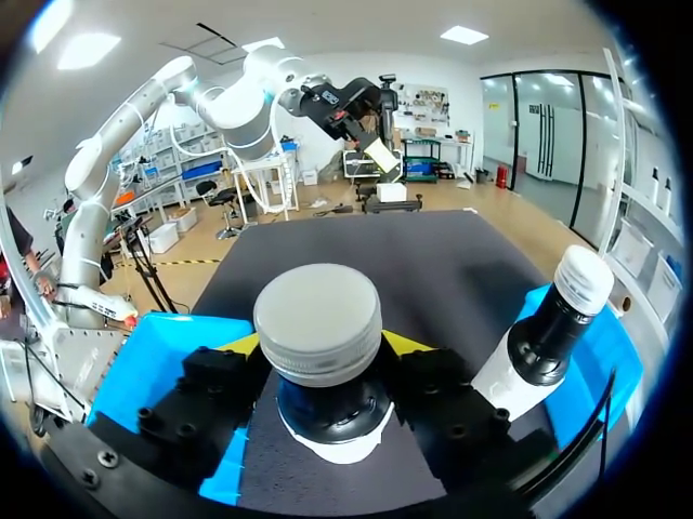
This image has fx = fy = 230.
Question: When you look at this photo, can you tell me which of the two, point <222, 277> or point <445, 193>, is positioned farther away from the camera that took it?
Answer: Point <445, 193> is further away.

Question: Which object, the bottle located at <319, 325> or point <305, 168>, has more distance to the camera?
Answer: Point <305, 168>, by depth.

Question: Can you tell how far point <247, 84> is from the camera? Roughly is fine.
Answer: 31cm, roughly.

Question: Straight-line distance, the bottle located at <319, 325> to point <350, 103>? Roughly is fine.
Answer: It's about 32cm.

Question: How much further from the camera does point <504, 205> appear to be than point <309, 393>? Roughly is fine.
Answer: Roughly 246cm.

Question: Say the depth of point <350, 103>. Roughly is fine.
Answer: 28cm from the camera.

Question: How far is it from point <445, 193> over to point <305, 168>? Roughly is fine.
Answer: That's roughly 239cm.

